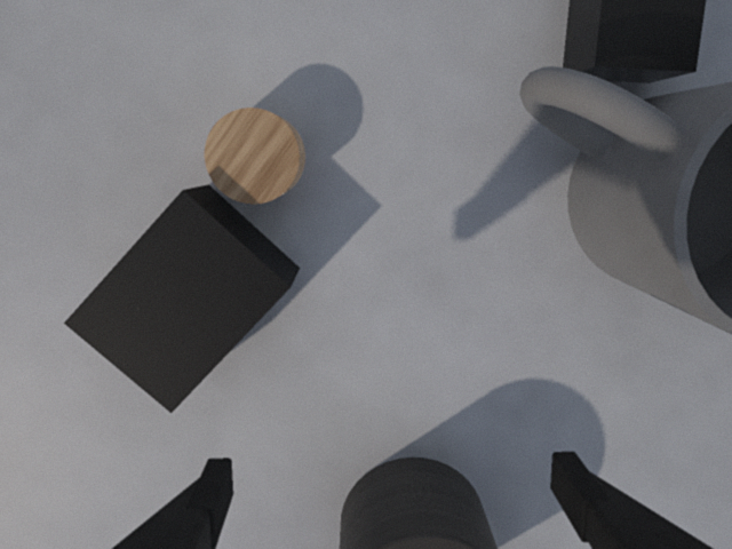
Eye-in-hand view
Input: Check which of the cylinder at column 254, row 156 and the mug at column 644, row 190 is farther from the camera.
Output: cylinder
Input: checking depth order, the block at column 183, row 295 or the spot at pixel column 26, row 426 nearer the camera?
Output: block at column 183, row 295
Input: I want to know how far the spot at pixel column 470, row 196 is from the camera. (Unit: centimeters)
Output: 22.2
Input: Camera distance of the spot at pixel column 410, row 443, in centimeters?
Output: 24.0
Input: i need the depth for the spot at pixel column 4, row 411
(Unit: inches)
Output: 9.2
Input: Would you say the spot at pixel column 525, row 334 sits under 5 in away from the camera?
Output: No.
